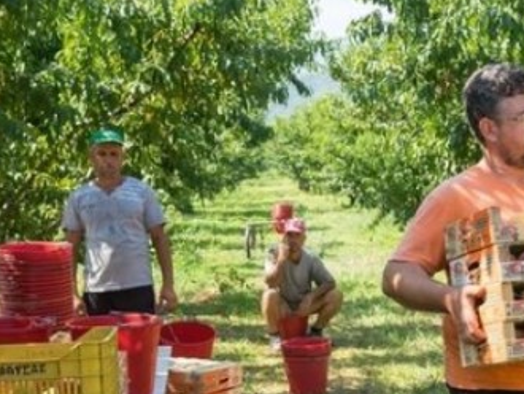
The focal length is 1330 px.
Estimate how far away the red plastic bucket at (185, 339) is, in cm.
873.4
